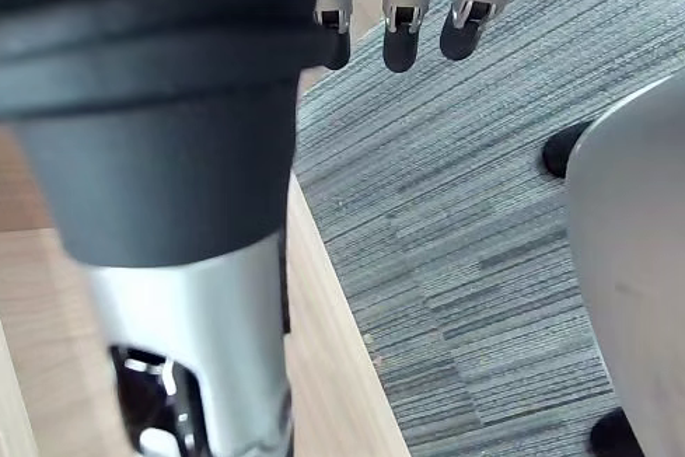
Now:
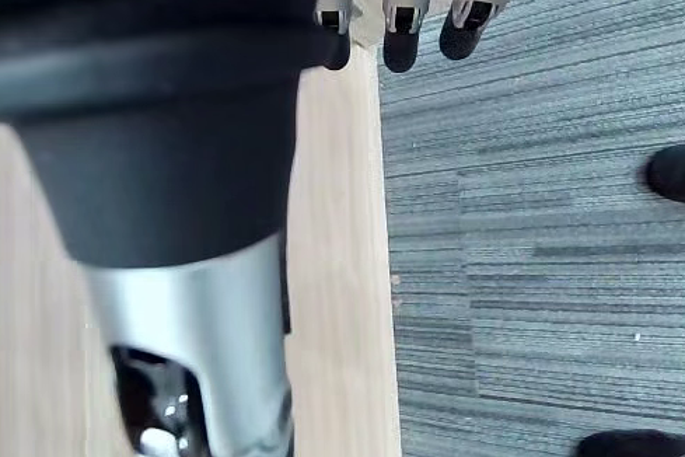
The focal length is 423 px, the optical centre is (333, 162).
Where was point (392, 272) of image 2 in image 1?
[363, 332]
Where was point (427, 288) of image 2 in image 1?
[400, 335]
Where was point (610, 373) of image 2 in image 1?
[588, 356]
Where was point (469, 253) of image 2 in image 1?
[425, 287]
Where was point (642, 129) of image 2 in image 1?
[526, 127]
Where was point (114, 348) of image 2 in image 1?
on the gripper
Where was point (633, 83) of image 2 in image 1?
[503, 90]
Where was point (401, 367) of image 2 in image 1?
[404, 426]
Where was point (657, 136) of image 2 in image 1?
[541, 129]
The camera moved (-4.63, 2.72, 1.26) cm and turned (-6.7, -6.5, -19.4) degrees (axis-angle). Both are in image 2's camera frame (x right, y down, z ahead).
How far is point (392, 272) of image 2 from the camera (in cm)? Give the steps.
Match in image 1: (363, 332)
Lens distortion: small
With the camera's turn undone = (363, 332) rotated by (6.7, 6.5, 19.4) degrees = (360, 287)
Shift in x = 360 − 392 = -32 px
Pixels from centre = 360 − 333 = 27 px
Depth = (focal length × move right − pixels from centre × move ahead) / shift = (423 × (-4.63) − 27 × 1.26) / (-32) = (-1958.49 − 34.02) / (-32) = -1992.51 / (-32) = 62.3 cm
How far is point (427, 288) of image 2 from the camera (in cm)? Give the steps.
Match in image 1: (400, 335)
Lens distortion: small
With the camera's turn undone = (400, 335) rotated by (6.7, 6.5, 19.4) degrees = (393, 303)
Shift in x = 393 − 427 = -34 px
Pixels from centre = 393 − 333 = 60 px
Depth = (focal length × move right − pixels from centre × move ahead) / shift = (423 × (-4.63) − 60 × 1.26) / (-34) = (-1958.49 − 75.6) / (-34) = -2034.09 / (-34) = 59.8 cm
